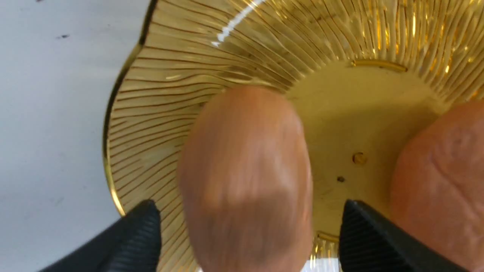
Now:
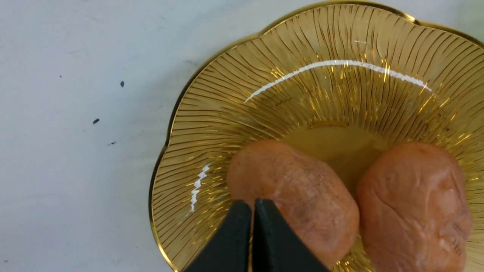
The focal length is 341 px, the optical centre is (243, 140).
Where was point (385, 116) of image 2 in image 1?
[459, 67]
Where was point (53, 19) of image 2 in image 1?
out of view
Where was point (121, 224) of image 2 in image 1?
[67, 155]
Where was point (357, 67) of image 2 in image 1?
out of view
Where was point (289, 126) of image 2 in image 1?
[322, 58]
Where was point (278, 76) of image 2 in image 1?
out of view
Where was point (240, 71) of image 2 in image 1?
out of view
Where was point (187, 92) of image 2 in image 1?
out of view
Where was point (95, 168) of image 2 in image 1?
[37, 71]
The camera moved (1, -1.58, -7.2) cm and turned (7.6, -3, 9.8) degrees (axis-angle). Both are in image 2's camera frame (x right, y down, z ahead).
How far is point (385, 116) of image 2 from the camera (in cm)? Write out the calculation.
Same point in image 1: (459, 67)
Lens distortion: small
With the camera's turn undone = (459, 67) rotated by (-7.6, 3, -9.8) degrees = (466, 74)
Disparity in x = 466 − 385 = 81 px
Pixels from centre = 466 − 243 = 223 px
Depth = (focal length × move right − pixels from centre × move ahead) / disparity = (341 × 1 − 223 × (-7.2)) / 81 = (341 − (-1605.6)) / 81 = 1946.6 / 81 = 24.0 cm
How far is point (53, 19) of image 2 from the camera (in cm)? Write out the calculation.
Same point in image 1: out of view, so can't triangulate
Depth by eye ≈ 25.6 cm
